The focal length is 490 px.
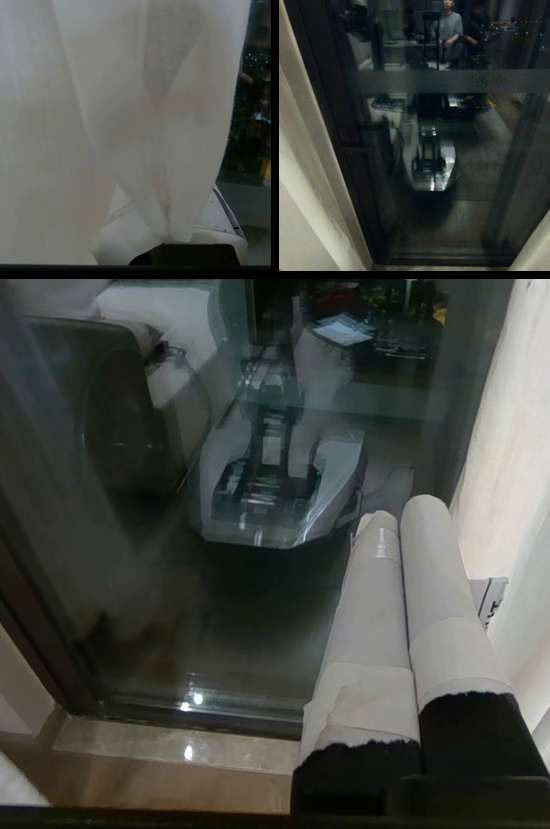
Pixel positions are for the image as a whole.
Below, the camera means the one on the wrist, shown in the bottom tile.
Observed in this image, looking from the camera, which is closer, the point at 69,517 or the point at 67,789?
the point at 69,517

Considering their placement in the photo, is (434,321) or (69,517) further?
(69,517)

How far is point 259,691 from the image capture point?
1.118 metres

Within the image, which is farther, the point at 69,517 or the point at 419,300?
the point at 69,517

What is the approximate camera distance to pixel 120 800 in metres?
1.126

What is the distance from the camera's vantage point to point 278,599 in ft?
2.883

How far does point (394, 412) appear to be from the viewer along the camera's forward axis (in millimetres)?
573

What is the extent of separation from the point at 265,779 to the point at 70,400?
857 millimetres

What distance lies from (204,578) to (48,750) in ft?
2.208

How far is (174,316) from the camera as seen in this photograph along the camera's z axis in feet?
1.839

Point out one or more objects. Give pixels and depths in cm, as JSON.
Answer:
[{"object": "stone sill", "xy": [174, 753], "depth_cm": 118.0}]

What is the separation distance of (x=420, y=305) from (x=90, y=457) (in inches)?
19.22

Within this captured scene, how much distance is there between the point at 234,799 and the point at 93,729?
393 mm

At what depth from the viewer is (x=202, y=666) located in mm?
1083

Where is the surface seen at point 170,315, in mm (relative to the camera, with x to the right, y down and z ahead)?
(-111, -260, 560)

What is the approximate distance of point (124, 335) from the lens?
0.595 meters

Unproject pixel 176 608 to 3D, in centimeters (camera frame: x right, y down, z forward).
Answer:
(-17.7, 10.3, 95.9)

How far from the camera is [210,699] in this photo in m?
1.190
